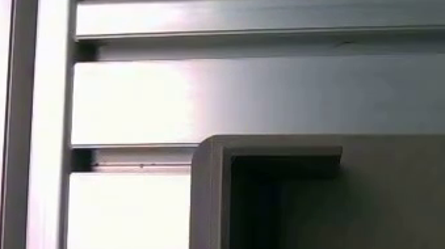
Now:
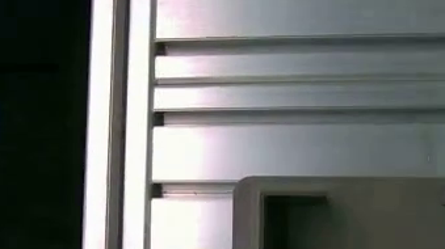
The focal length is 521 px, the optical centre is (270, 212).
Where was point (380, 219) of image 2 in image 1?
[429, 203]
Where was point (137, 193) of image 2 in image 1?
[48, 163]
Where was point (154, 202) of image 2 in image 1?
[74, 178]
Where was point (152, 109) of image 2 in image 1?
[74, 36]
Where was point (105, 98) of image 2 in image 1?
[5, 21]
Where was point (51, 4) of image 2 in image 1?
out of view
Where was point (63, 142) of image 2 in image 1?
hidden
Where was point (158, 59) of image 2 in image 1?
out of view
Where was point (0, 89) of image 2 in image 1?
out of view
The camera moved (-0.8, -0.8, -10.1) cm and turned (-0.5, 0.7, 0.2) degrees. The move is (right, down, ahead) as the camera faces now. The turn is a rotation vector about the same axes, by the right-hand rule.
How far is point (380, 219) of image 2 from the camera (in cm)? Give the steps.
Same point in image 1: (429, 203)
Lens distortion: small
Corrected for the turn = (429, 203) rotated by (0.5, -0.7, -0.2) degrees = (422, 198)
Parallax in x = 422 - 380 = 42 px
Pixels from centre = 422 - 270 = 152 px
Depth = (focal length * move right - pixels from centre * move ahead) / parallax = (521 * (-0.8) - 152 * (-10.1)) / 42 = (-416.8 - (-1535.2)) / 42 = 1118.4 / 42 = 26.6 cm
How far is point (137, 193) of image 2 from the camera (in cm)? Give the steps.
Same point in image 1: (48, 163)
Lens distortion: small
Corrected for the turn = (48, 163) rotated by (0.5, -0.7, -0.2) degrees = (40, 159)
Parallax in x = 40 - 137 = -97 px
Pixels from centre = 40 - 270 = -230 px
Depth = (focal length * move right - pixels from centre * move ahead) / parallax = (521 * (-0.8) - (-230) * (-10.1)) / (-97) = (-416.8 - 2323) / (-97) = -2739.8 / (-97) = 28.2 cm
